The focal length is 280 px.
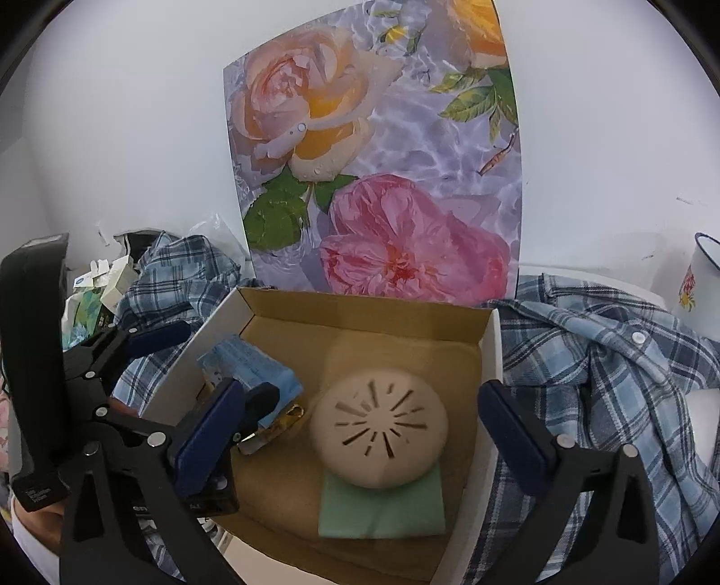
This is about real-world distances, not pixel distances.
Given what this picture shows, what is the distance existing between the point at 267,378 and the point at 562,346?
204 mm

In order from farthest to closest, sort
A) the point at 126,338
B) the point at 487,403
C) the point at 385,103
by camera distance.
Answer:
1. the point at 385,103
2. the point at 126,338
3. the point at 487,403

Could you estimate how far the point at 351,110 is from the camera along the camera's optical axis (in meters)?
0.192

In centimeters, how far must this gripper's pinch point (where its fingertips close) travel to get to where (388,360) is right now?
8.1

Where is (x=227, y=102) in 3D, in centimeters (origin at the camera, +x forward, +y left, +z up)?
(23.4, 15.3, 23.0)

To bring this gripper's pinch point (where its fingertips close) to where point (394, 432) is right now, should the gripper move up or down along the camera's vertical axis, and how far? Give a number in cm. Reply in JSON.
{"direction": "down", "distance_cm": 3.8}

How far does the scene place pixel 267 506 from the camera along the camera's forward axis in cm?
13.6

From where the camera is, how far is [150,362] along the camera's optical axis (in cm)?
23.5

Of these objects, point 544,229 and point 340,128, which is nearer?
point 340,128

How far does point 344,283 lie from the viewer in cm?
27.8

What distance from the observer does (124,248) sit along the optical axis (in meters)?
0.429

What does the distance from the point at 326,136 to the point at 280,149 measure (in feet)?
0.179

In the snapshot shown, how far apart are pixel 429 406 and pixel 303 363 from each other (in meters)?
0.113

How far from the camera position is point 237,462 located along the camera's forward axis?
0.163m

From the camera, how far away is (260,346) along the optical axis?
245 mm

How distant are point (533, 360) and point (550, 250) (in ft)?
0.506

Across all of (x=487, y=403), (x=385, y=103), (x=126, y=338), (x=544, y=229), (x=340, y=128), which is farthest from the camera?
(x=544, y=229)

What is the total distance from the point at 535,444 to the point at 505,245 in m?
0.168

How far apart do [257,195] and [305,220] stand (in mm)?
70

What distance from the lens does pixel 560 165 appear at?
0.186m

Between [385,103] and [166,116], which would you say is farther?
[166,116]

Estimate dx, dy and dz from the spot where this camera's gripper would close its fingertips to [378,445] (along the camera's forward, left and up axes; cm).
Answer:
(0.8, -0.9, -4.3)

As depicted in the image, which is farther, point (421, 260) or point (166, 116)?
point (166, 116)

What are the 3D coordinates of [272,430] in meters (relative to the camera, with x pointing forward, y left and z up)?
(0.173, 0.061, -0.091)

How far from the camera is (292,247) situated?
0.935 feet

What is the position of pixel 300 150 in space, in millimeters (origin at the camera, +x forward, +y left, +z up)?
(230, 55, 141)

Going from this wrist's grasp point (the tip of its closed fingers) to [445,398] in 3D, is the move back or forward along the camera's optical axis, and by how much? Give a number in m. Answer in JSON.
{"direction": "forward", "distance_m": 0.044}
